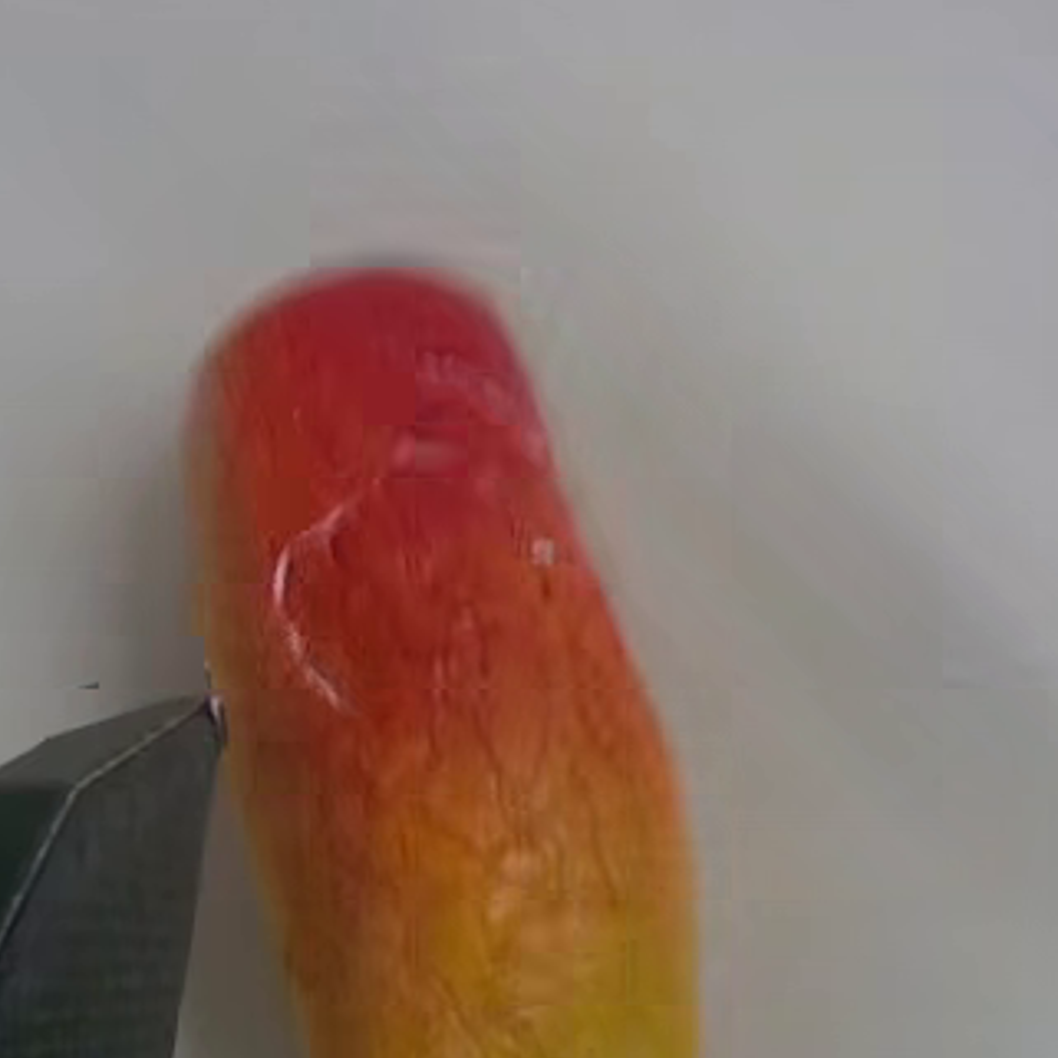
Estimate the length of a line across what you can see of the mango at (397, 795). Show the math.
Real size ≈ 4.9 cm
Edges: (248, 836), (661, 723)
Apparent size = sqrt((661 - 248)^2 + (836 - 723)^2) = 428 px
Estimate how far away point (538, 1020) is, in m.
0.13
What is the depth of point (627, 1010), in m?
0.13
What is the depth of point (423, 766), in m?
0.13
